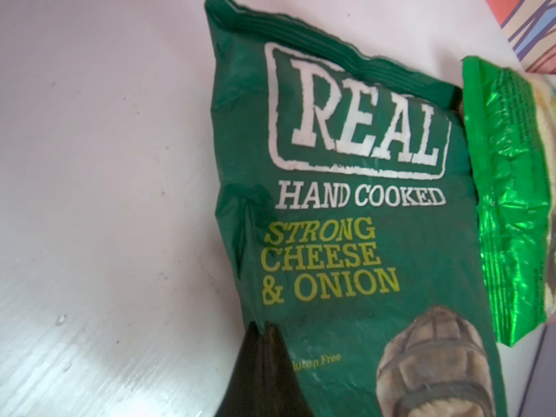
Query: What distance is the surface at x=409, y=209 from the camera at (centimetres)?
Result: About 13.7 cm from the camera.
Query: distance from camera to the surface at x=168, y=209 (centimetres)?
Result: It's about 10.3 cm away.
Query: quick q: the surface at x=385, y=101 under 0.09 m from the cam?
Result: no
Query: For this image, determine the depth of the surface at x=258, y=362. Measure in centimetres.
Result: Somewhere near 7.3 cm.
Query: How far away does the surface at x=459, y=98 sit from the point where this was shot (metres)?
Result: 0.176 m.
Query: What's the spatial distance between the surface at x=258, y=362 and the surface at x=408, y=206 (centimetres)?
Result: About 11.2 cm apart.
